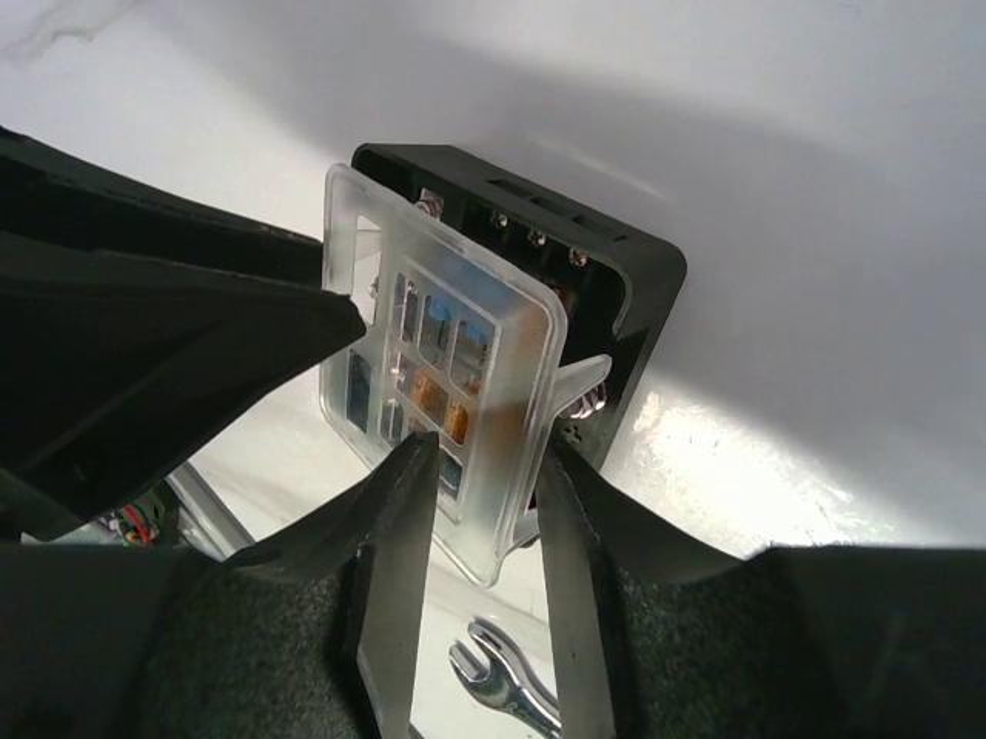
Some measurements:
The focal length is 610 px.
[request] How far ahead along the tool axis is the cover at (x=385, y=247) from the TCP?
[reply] ~1.6 in.
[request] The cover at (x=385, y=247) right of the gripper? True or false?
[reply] False.
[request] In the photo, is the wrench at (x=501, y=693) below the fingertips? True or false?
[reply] True.
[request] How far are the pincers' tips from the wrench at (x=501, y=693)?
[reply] ~5.4 in.
